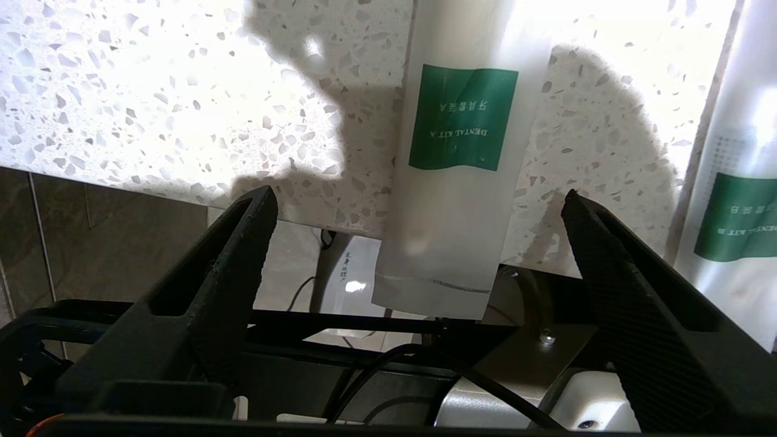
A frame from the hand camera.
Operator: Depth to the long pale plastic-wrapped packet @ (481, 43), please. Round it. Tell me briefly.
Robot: About 11 cm.
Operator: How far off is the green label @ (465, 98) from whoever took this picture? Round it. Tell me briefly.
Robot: Looks like 11 cm.
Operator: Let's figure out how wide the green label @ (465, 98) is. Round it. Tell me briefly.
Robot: Somewhere near 3 cm.
